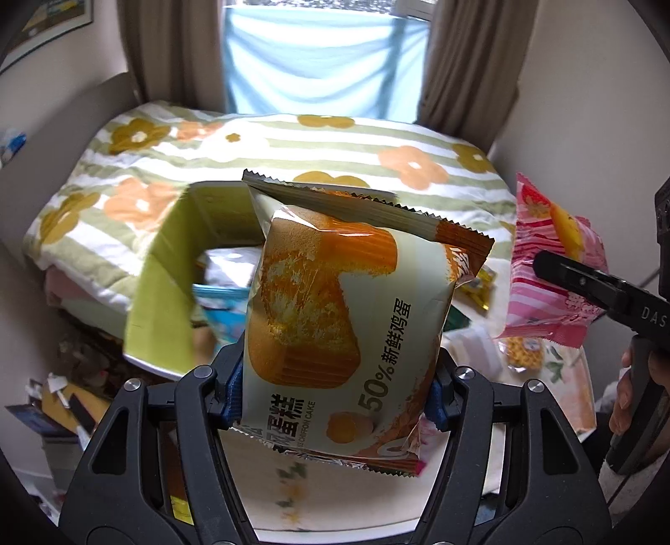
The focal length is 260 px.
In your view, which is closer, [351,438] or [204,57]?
[351,438]

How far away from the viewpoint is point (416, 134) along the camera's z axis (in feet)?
3.700

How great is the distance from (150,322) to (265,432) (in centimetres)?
22.9

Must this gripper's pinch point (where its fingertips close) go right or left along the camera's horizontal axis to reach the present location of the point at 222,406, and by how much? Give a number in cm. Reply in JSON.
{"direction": "left", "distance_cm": 3.5}

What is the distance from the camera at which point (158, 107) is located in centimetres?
94.1

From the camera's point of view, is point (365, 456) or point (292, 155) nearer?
point (365, 456)

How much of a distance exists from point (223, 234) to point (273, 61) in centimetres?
117.2

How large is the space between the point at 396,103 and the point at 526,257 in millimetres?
1453

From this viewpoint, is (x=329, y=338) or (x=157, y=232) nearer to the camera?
(x=329, y=338)

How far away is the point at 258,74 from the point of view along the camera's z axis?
107.1cm

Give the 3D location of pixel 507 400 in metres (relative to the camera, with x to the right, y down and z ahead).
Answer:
(0.057, 0.048, 0.061)

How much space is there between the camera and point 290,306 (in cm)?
7.3

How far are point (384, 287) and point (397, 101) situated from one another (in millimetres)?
1525

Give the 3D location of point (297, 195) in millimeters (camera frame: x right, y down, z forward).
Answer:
(-13, -22, 89)

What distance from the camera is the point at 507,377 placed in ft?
0.997

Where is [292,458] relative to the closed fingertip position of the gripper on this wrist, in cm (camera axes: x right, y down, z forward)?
(-5.1, 21.3, 11.3)

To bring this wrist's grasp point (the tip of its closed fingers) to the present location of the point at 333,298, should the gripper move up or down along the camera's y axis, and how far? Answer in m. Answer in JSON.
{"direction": "up", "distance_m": 0.023}

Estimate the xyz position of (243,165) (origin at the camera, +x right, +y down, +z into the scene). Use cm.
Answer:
(-33.1, -33.3, 85.5)

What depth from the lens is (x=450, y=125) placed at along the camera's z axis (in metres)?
1.248

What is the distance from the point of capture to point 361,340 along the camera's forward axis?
7.3cm

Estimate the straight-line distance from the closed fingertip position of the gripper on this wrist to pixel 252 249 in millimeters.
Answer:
246

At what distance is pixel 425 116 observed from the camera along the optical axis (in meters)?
1.229

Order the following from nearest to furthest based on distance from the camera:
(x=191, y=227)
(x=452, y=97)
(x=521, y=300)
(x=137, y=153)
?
(x=521, y=300), (x=191, y=227), (x=137, y=153), (x=452, y=97)

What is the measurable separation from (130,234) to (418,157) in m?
1.102

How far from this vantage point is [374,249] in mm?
76

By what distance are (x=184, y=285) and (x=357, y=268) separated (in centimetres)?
32.5

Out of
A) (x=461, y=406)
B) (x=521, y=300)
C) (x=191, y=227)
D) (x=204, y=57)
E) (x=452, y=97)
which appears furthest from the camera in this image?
(x=452, y=97)
